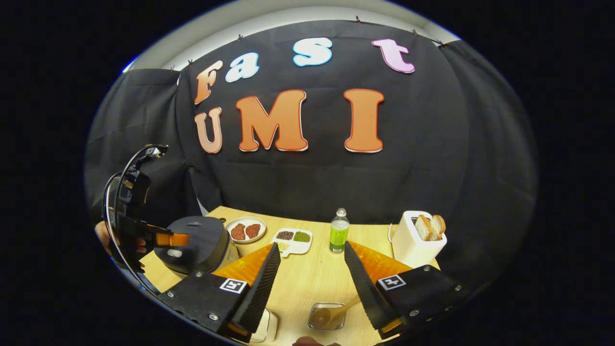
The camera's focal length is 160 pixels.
(1) Is the point at x=407, y=124 farther from the camera than the point at x=208, y=267, or is it the other way around?
Solution: the point at x=407, y=124
(2) How far does the point at x=326, y=70 lie from the point of view of this shot?
Solution: approx. 51.0 centimeters
(3) How far back from the lens is the point at x=265, y=180?
Solution: approx. 74.1 centimeters
(4) Is the point at x=183, y=203 less than 170 centimeters away from where the picture was taken?
Solution: yes
